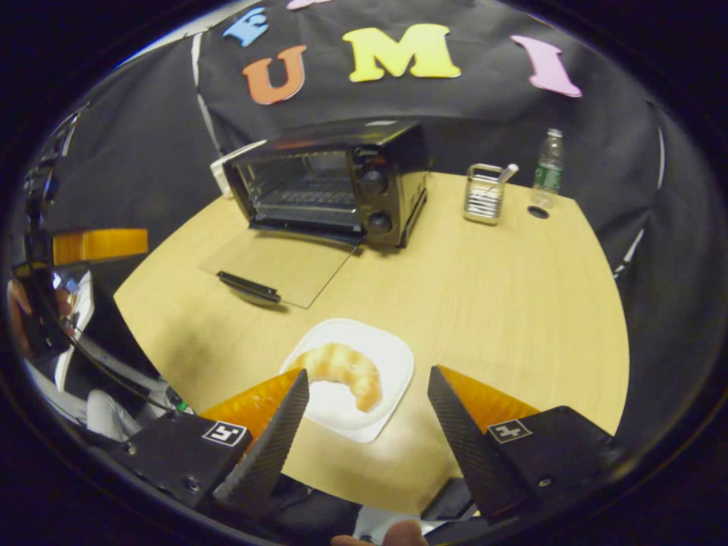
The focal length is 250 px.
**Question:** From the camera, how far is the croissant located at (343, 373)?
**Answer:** 23.5 cm

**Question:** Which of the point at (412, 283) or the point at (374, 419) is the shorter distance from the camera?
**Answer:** the point at (374, 419)

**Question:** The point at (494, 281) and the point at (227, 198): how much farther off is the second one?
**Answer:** 40.8 cm

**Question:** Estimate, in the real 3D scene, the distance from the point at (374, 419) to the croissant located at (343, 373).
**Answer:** 6.7 cm

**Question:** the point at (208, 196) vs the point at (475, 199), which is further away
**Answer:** the point at (208, 196)

